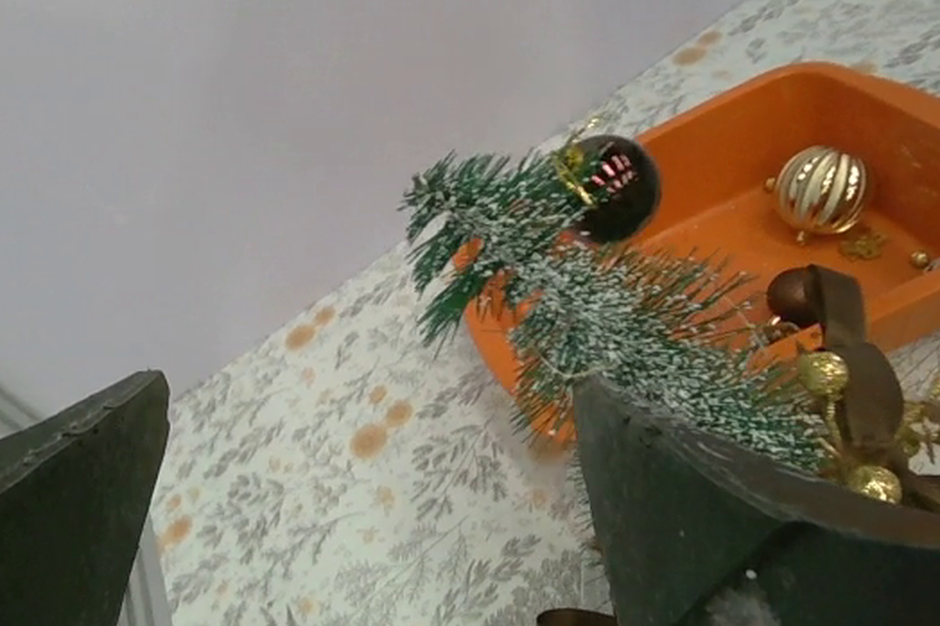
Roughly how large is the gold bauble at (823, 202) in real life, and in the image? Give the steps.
Physical size: about 7.6 cm
Edge pixels: (815, 146), (828, 234)
Size in pixels = sqrt((828 - 815)^2 + (234 - 146)^2) = 89 px
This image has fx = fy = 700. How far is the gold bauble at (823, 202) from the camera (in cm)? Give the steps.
Distance = focal length * physical size / size in pixels = 700 * 7.6 / 89 = 59.8 cm
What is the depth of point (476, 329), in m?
0.58
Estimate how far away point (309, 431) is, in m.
0.74
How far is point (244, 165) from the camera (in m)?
0.76
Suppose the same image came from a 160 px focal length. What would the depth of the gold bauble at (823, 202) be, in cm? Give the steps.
Distance = focal length * physical size / size in pixels = 160 * 7.6 / 89 = 13.7 cm
